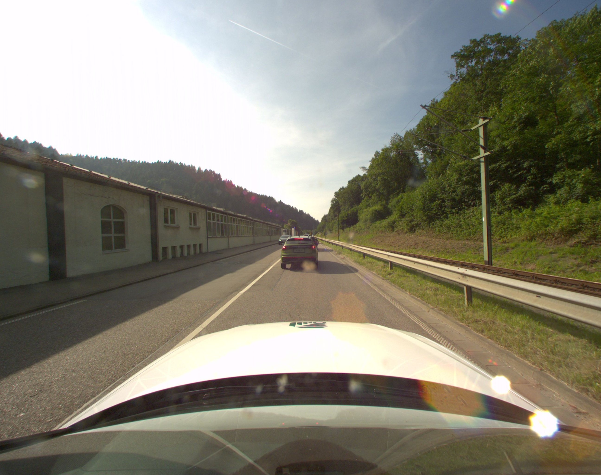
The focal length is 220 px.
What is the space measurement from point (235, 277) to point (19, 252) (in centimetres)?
670

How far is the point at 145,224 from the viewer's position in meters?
12.7

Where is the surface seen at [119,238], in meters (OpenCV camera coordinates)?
(-9.25, 0.09, 11.25)

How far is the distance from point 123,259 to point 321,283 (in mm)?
10342

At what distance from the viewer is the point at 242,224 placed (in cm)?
3130

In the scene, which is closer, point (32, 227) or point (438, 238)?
point (32, 227)

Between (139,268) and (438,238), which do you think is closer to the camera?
(139,268)

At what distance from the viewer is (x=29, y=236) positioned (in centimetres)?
740

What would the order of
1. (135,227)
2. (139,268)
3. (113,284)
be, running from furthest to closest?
(135,227)
(139,268)
(113,284)

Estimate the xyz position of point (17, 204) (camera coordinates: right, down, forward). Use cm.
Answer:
(-909, -99, 711)

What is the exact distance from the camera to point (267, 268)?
1034cm

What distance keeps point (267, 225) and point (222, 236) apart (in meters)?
26.8

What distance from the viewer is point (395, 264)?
29.3 ft

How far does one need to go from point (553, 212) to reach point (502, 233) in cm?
299

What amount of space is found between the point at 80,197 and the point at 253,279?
8.00 m

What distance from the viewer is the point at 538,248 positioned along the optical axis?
13.9 meters

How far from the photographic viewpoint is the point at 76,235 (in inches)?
351

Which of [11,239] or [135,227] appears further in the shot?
[135,227]

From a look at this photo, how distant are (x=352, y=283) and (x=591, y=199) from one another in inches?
761

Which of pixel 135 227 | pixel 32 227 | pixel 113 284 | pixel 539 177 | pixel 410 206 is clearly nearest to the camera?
pixel 113 284

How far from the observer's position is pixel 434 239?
2532 centimetres

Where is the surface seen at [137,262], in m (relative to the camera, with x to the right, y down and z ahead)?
(-8.98, 1.42, 12.05)

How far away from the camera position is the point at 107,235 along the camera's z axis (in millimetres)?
10524
